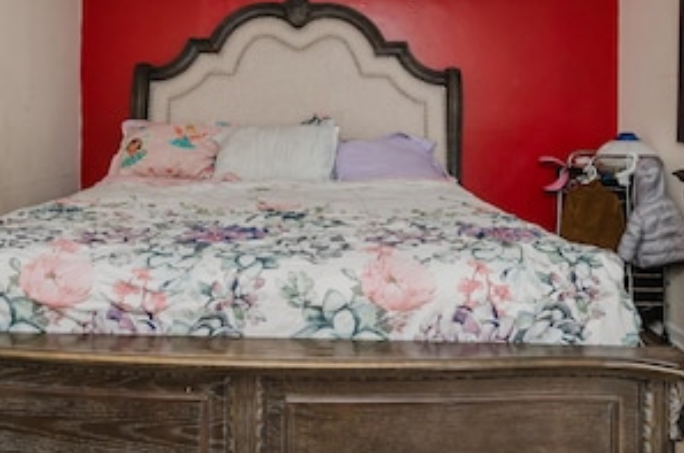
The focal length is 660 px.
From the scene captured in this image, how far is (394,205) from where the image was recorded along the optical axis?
266cm

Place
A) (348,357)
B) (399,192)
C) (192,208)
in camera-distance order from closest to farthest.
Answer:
(348,357) → (192,208) → (399,192)

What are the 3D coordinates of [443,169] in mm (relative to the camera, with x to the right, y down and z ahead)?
(607, -367, 4043)

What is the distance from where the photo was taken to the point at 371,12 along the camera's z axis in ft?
13.4

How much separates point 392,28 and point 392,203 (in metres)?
1.80

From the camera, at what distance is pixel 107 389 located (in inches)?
64.8

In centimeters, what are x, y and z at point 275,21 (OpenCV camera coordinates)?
(-43, -130, 403)

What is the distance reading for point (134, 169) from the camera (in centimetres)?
350

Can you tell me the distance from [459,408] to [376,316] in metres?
0.29

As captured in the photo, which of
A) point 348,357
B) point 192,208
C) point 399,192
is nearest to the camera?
point 348,357

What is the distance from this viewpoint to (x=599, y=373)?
1.67m

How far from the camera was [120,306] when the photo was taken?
1.71m

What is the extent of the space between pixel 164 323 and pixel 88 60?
303 cm

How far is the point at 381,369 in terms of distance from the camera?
5.30ft

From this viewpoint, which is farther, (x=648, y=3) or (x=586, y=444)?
(x=648, y=3)

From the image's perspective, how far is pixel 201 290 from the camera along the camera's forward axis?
1710 millimetres

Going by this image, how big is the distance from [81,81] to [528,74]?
2.89 metres

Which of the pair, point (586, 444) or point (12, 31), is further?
point (12, 31)

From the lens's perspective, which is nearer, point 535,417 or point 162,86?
point 535,417

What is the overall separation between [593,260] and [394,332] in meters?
0.56

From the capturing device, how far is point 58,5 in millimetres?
3790

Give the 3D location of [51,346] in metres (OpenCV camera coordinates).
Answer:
(-0.71, 0.28, 1.64)

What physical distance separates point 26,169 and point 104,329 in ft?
7.33
